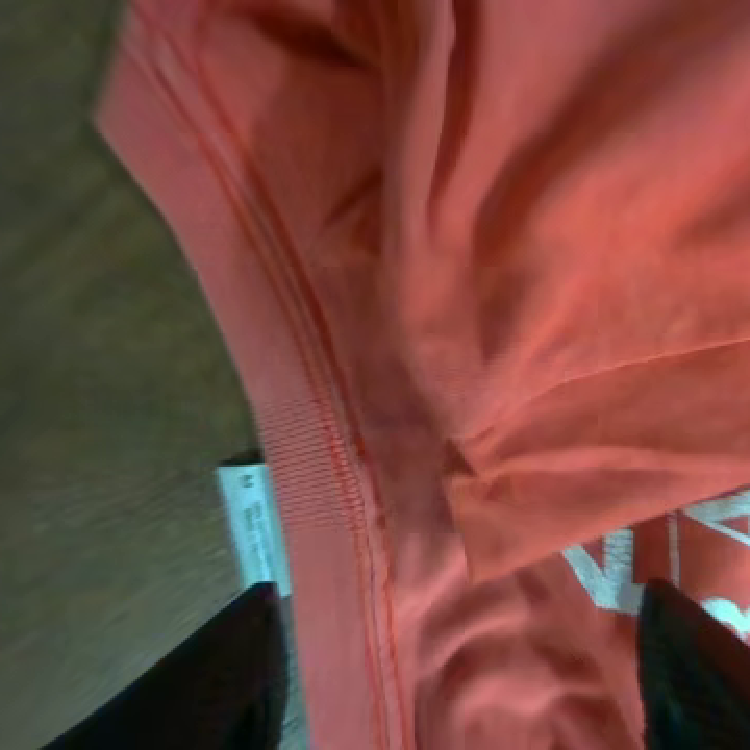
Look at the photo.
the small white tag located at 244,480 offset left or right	Left by 0.05 meters.
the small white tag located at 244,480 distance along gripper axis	0.06 meters.
